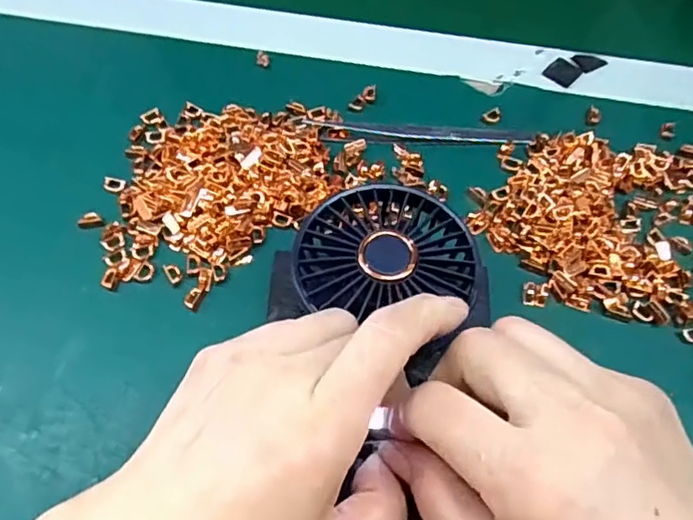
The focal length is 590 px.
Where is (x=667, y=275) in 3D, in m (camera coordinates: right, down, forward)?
(0.180, 0.009, 0.328)

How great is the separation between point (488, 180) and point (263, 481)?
9.61 inches

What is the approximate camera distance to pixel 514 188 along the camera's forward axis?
35.3cm

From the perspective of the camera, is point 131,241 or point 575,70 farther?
point 575,70

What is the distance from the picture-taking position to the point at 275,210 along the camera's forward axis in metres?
0.337

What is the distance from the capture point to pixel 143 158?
35.6 centimetres

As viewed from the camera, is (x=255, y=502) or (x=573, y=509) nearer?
(x=573, y=509)

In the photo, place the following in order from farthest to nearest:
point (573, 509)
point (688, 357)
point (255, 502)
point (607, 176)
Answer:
1. point (607, 176)
2. point (688, 357)
3. point (255, 502)
4. point (573, 509)

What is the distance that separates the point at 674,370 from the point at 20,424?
0.330 meters

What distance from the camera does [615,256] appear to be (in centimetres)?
32.9

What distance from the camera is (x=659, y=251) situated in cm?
33.4

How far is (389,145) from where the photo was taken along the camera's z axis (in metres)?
0.368

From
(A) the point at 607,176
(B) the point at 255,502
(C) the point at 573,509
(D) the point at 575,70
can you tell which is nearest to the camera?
(C) the point at 573,509

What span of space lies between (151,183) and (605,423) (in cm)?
27.3

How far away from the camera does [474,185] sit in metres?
0.355

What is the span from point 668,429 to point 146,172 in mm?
295

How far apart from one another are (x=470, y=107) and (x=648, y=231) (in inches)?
5.31

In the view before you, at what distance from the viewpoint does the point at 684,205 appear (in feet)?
1.161

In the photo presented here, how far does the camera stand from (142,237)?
32.7 cm

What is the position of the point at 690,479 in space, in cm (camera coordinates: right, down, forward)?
(10.3, 6.5, 17.5)

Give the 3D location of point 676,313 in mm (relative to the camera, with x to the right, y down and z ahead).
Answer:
(180, 29, 319)

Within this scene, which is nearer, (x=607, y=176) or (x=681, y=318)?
(x=681, y=318)

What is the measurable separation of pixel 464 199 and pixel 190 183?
16.2cm
